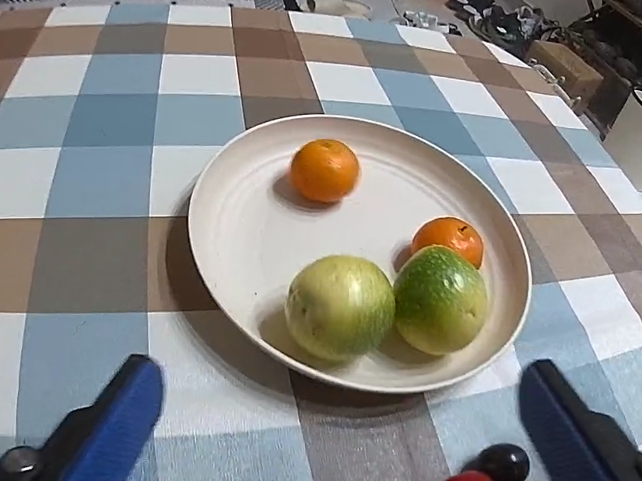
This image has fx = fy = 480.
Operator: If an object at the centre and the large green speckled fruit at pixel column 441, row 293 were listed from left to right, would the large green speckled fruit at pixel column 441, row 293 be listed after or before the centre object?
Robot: after
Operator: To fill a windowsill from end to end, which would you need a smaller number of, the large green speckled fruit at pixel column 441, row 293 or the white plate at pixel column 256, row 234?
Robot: the white plate
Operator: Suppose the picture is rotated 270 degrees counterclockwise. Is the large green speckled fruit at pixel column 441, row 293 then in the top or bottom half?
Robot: bottom
